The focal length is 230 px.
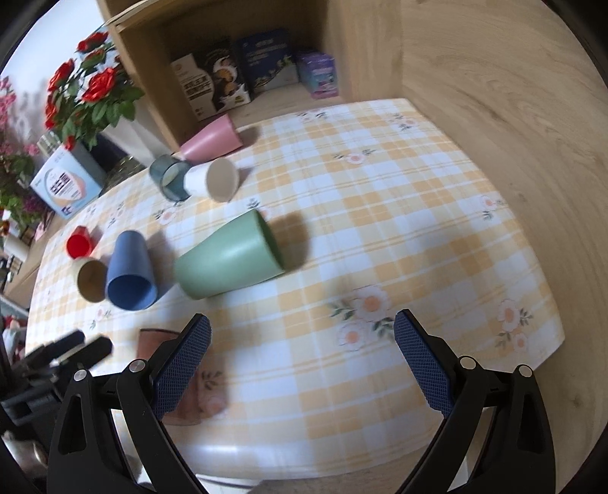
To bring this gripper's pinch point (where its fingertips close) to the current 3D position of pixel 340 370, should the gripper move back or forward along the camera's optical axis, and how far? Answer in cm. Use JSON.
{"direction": "forward", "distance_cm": 6.8}

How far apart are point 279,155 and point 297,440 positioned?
39.8 cm

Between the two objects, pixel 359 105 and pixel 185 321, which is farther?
pixel 359 105

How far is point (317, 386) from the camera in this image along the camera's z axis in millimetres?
194

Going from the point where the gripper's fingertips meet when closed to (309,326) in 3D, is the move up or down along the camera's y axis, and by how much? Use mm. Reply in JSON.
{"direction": "down", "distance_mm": 36}

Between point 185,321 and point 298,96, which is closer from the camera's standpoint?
point 185,321

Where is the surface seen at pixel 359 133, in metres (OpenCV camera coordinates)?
(0.108, -0.216, 0.375)

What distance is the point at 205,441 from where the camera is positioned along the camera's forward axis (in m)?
0.174

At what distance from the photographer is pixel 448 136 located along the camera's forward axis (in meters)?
0.344

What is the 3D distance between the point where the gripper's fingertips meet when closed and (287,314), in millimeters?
111

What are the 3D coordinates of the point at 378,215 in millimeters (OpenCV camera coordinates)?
(97, -46, 278)

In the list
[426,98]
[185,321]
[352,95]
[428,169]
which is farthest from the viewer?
[352,95]

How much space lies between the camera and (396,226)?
26.6 cm

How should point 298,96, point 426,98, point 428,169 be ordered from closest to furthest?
1. point 428,169
2. point 426,98
3. point 298,96

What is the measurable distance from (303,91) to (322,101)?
108mm

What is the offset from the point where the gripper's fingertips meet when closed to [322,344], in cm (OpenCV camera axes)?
(2.0, 5.2, 8.4)

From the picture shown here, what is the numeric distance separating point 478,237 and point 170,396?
333 mm

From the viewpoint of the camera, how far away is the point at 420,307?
0.212 meters

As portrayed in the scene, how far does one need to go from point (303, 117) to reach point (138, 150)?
1.334ft

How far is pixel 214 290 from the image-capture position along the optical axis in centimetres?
23.1

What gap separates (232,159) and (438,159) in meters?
0.362

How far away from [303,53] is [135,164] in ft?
1.970

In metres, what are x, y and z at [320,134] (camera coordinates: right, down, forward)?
(0.037, -0.216, 0.389)

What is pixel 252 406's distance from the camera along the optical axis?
0.631ft

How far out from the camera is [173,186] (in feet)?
1.083

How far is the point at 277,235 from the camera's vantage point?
0.945 ft

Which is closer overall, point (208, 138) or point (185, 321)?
point (185, 321)
